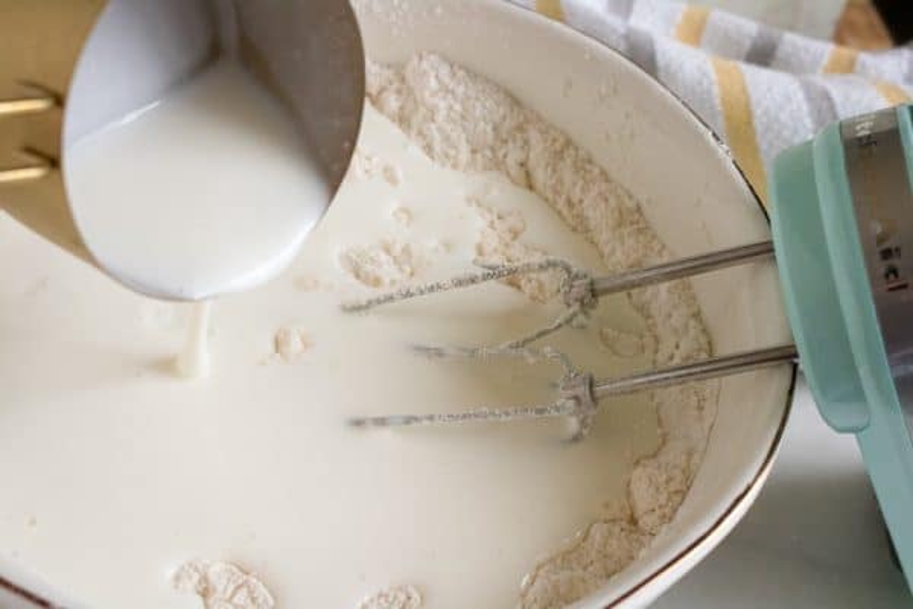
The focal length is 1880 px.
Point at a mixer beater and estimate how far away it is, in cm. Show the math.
Location: (577, 314)
Edge pixels: (349, 420), (793, 347)
Span in pixels = sqrt((793 - 349)^2 + (420 - 347)^2) = 450 px
Physical span: about 14.0 cm
Distance = focal length * physical span / span in pixels = 1880 * 14.0 / 450 = 58.5 cm
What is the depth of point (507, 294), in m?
0.652
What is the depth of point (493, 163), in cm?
68.7
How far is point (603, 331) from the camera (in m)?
0.641
